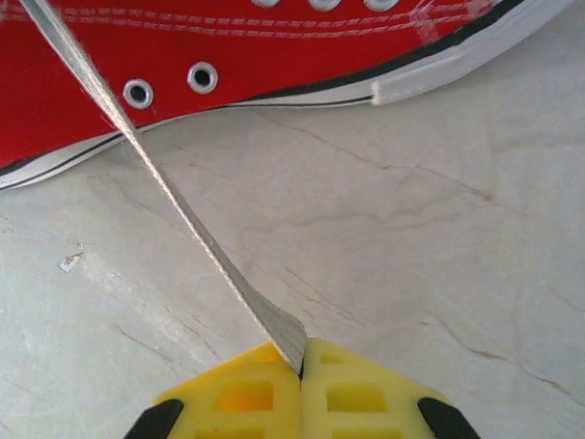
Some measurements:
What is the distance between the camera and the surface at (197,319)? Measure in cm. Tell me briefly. 14.4 centimetres or so.
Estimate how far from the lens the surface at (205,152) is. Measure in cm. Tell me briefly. The surface at (205,152) sits about 14.5 centimetres away.
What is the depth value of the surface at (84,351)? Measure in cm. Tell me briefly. About 15.0 centimetres from the camera.
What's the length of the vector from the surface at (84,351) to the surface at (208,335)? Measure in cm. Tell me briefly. Around 5.2 centimetres, point to point.
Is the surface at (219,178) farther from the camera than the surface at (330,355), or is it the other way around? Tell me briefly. The farther one is the surface at (219,178).
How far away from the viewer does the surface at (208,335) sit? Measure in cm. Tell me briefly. The camera is 14.3 centimetres from the surface at (208,335).
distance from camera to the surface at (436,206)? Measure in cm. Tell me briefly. Looks like 13.3 centimetres.
